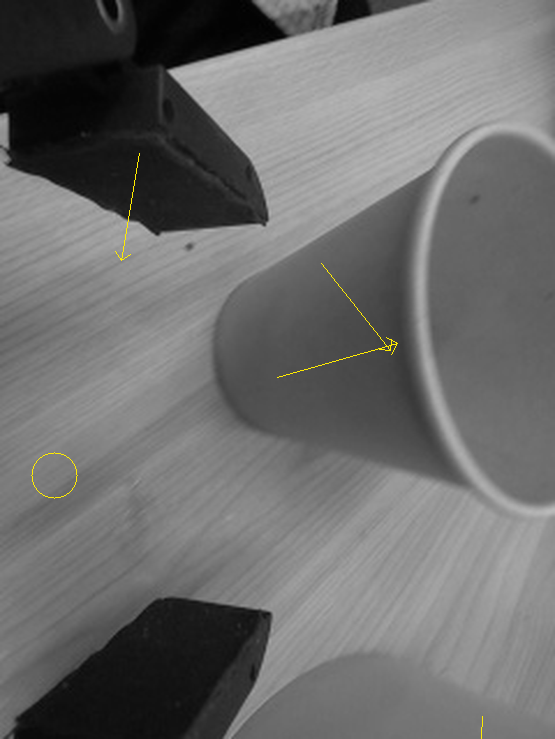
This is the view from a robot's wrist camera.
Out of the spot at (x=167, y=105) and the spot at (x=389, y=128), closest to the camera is the spot at (x=167, y=105).
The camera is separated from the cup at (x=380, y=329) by 7.9 cm.
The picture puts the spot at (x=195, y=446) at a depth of 14.3 cm.
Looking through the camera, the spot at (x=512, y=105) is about 25.1 cm away.
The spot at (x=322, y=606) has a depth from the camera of 16.5 cm.
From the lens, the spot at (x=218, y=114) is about 15.2 cm away.
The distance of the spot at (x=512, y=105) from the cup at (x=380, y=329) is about 23.7 cm.
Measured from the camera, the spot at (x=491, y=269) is 12.1 cm away.
